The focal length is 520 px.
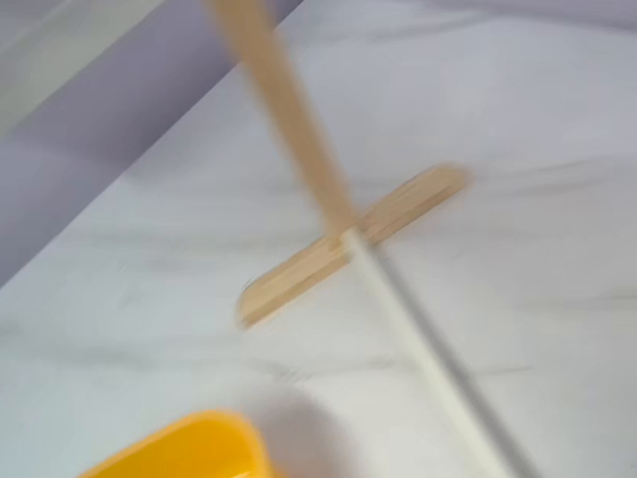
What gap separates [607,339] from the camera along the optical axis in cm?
31.8

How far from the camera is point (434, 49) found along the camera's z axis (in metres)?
0.60

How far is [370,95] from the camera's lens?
59.7cm

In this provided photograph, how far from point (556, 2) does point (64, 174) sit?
1.955 ft

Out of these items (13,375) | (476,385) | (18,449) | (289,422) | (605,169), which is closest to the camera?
(476,385)

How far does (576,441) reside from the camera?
287mm

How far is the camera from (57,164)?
69.4 cm

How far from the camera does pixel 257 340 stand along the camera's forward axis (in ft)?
1.46

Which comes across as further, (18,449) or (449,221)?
(18,449)

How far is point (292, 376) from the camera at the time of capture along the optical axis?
406mm

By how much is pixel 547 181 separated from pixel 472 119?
4.34 inches

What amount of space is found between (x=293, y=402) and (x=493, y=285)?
0.567 feet

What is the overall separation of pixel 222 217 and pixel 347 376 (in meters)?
0.24

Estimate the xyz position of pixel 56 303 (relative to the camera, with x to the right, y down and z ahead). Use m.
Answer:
(-0.263, 0.066, 0.586)

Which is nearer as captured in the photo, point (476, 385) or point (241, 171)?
point (476, 385)

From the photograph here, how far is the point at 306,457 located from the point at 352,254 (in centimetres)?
16.2

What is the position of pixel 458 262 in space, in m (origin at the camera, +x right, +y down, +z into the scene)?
(0.114, 0.018, 0.410)

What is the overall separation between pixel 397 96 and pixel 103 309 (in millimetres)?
359

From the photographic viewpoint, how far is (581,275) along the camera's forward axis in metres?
0.36

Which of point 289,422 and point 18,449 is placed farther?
point 18,449

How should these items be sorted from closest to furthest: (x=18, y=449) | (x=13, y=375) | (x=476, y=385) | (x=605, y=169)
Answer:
(x=476, y=385), (x=605, y=169), (x=18, y=449), (x=13, y=375)

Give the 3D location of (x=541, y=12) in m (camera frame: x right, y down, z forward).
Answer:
(0.252, -0.235, 0.590)

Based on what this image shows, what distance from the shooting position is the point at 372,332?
0.40 meters
